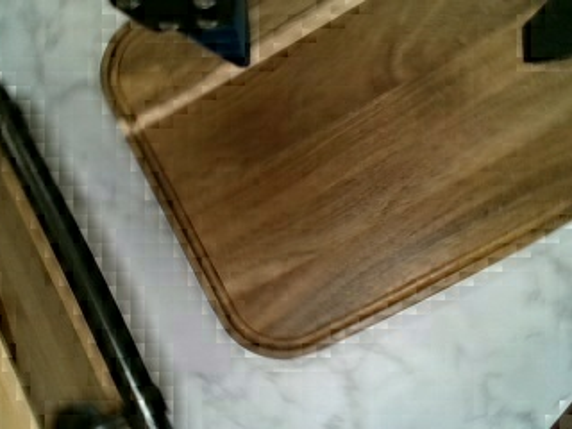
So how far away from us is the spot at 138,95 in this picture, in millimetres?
447
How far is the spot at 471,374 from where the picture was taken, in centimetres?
41.7
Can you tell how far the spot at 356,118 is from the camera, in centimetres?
43.0
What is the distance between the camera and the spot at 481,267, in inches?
16.2
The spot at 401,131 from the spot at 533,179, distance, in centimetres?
10.4
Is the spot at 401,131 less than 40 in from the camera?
Yes.
